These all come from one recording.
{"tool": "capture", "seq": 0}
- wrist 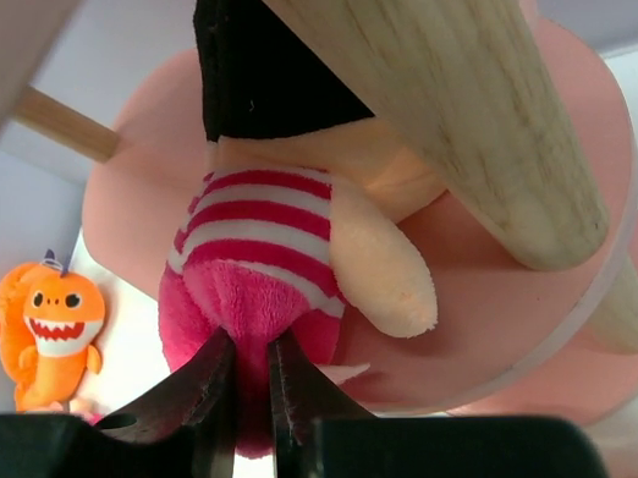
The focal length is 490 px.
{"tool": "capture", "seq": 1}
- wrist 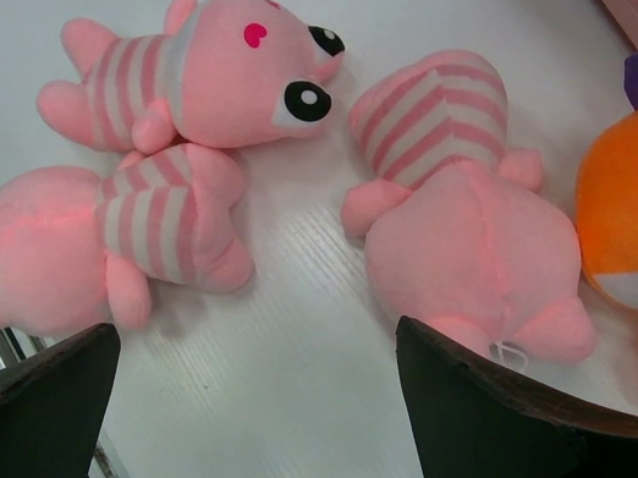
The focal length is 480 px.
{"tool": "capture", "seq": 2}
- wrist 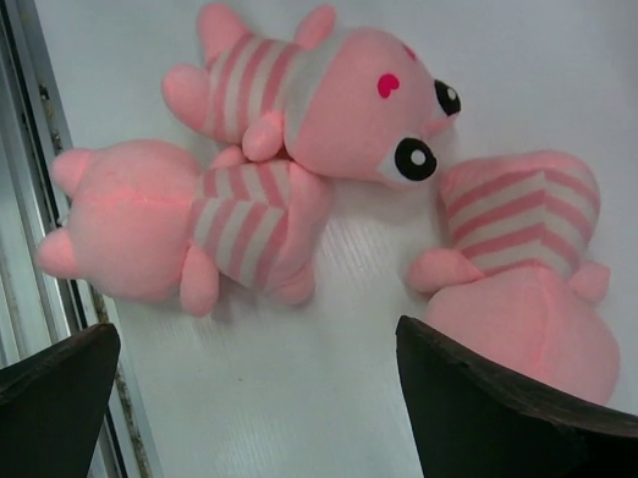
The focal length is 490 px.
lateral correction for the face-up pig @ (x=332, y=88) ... right
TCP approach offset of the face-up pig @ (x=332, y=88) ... 19.3 centimetres
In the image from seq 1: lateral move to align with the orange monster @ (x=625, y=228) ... 17.8 centimetres right
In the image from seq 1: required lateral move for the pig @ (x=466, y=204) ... right
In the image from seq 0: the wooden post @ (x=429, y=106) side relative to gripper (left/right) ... right
